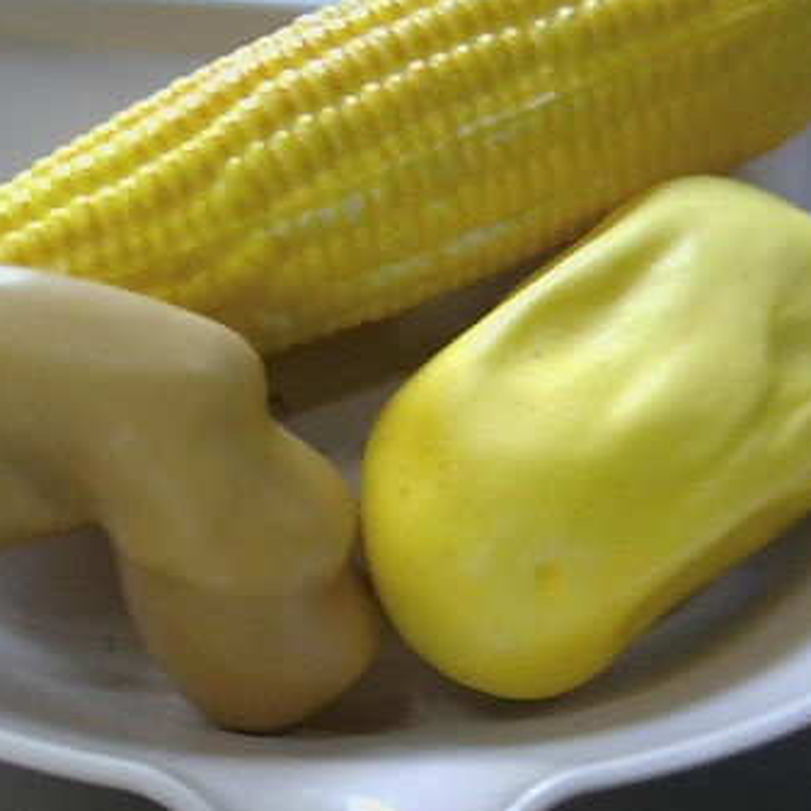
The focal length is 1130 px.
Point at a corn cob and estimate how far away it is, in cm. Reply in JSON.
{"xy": [444, 124], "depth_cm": 17.3}
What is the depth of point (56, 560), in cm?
18.9
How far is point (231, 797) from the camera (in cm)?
13.6
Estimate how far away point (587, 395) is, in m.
0.152
